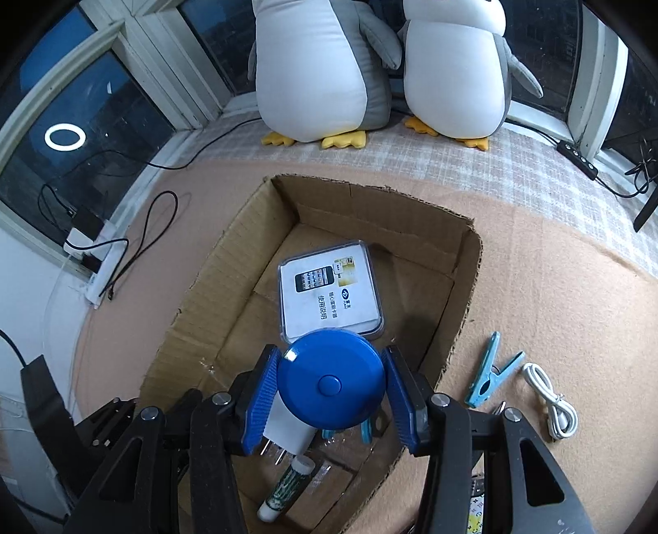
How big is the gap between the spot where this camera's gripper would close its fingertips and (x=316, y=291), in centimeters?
5.7

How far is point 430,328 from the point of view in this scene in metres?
0.168

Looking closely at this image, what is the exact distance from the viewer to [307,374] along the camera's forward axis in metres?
0.107

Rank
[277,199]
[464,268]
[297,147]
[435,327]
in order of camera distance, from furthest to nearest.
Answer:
[297,147]
[277,199]
[435,327]
[464,268]

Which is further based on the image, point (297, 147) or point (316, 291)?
point (297, 147)

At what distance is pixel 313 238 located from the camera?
226mm

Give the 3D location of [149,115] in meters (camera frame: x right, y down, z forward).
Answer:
(-0.397, -0.374, 0.357)

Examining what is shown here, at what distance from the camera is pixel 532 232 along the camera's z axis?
0.176 m

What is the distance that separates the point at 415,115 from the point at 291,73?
16.5 cm

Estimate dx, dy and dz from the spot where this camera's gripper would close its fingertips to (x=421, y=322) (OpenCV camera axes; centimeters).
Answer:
(6.4, -1.0, 4.3)

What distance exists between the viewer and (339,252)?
182 millimetres

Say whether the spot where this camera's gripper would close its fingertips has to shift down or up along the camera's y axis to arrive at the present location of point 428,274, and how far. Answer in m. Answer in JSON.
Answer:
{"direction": "up", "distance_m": 0.045}

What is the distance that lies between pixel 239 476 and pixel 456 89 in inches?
16.03

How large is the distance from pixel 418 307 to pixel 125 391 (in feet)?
1.184

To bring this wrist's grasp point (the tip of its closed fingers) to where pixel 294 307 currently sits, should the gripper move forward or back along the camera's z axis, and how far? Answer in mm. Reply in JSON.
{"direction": "forward", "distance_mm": 45}

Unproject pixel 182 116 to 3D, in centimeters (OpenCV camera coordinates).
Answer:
(-32.9, -37.7, 40.2)

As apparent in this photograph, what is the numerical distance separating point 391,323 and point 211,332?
148 millimetres

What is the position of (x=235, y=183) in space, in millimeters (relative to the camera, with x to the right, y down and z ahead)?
(-128, -137, 305)

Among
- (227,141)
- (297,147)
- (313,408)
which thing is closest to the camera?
(313,408)

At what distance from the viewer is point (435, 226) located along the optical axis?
0.151 metres

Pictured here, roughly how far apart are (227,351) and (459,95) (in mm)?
334

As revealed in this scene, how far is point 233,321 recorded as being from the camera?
0.217 m

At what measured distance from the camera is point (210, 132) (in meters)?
0.420

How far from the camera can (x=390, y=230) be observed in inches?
7.22

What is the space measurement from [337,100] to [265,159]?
5.07 inches

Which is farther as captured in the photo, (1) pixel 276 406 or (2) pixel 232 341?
(2) pixel 232 341
